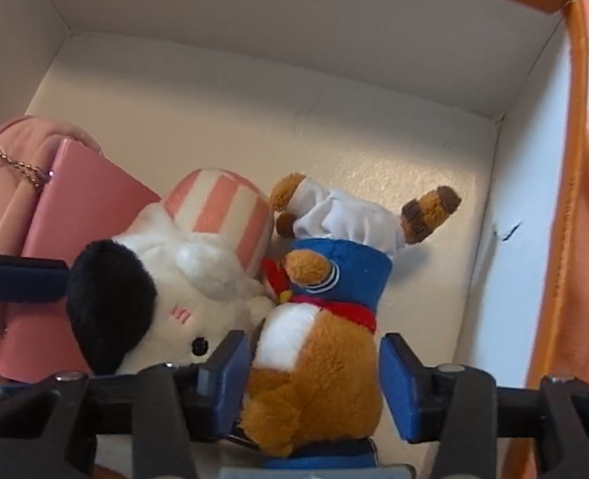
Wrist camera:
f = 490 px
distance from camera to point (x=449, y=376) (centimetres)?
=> About 9.9 centimetres from the camera.
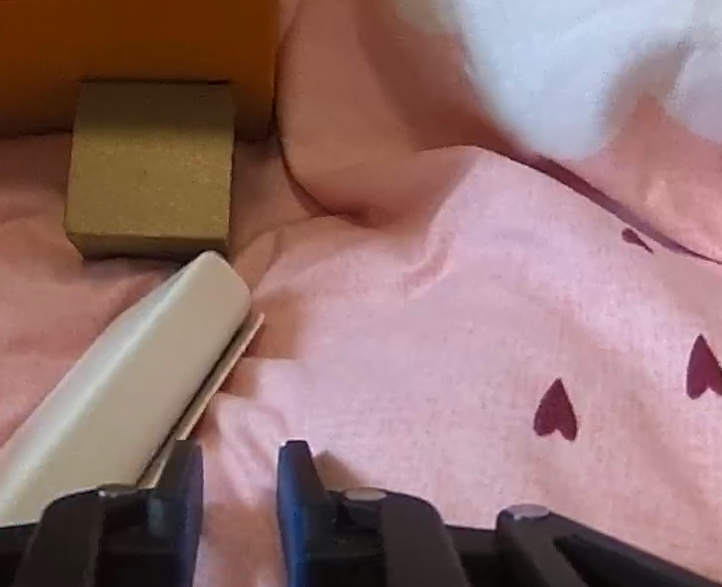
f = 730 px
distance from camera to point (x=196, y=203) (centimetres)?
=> About 24.8 centimetres from the camera.
